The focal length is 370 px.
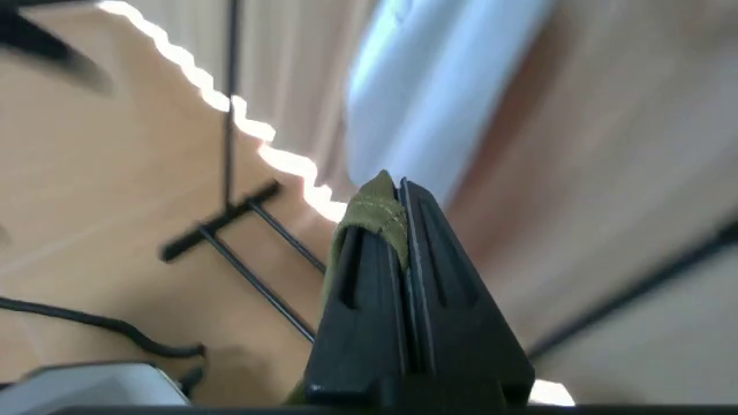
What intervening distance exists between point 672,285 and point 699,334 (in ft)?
0.294

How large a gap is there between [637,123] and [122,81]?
1345mm

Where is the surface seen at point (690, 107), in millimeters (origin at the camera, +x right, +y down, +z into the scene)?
(385, -122, 442)

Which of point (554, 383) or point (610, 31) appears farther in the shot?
point (554, 383)

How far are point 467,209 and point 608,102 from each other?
0.305 metres

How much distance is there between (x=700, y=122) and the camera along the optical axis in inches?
17.37

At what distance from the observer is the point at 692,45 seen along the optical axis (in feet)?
1.362

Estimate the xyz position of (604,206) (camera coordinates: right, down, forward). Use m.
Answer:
(0.356, -0.003, 0.558)

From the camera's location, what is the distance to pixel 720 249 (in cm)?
48.6

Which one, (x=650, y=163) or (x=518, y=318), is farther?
(x=518, y=318)

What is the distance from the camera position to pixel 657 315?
57.8 centimetres

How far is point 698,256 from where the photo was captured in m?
0.505

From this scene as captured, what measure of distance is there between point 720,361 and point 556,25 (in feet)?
1.802

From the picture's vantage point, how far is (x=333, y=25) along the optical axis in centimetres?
67.7

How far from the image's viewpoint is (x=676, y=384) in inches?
24.08

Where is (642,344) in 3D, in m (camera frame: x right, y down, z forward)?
(0.457, 0.226, 0.615)

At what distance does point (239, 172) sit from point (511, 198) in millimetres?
716

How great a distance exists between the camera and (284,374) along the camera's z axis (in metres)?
0.782

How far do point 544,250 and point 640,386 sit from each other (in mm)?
297

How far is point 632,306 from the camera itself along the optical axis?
1.961 feet
